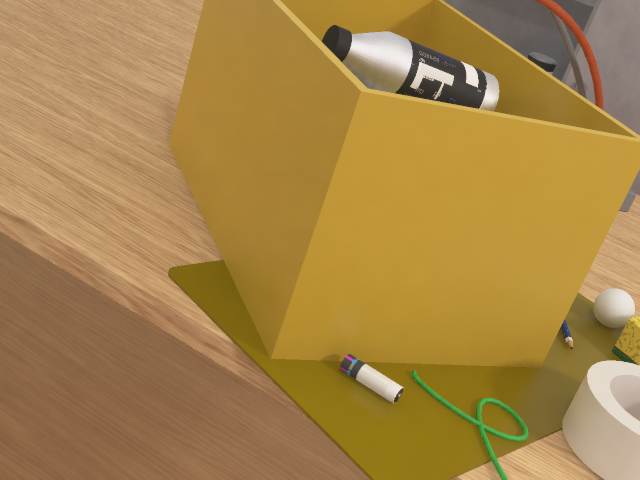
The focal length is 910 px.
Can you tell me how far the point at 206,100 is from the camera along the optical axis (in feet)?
2.912

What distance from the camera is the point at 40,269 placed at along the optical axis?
204.3 centimetres

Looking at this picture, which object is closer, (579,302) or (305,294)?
(305,294)

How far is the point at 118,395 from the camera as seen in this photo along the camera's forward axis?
1745 mm

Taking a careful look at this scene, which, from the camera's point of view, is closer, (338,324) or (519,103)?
(338,324)

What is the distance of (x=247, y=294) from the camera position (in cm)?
74.7

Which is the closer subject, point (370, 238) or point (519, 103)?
point (370, 238)

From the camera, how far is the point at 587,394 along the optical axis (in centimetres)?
70.2

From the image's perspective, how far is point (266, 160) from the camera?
735mm

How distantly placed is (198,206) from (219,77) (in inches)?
4.92

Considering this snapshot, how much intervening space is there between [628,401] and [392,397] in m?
0.214

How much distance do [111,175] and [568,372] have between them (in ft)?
1.539

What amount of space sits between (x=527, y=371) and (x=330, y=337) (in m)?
0.199

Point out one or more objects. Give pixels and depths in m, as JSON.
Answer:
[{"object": "battery", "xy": [371, 378], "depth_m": 0.690}]

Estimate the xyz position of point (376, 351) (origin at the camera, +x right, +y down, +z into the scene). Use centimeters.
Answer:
(4.5, 8.9, 72.7)

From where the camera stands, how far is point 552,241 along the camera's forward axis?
730 mm

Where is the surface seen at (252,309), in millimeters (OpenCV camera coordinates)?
(-54, 56, 734)

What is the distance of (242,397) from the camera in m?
1.856
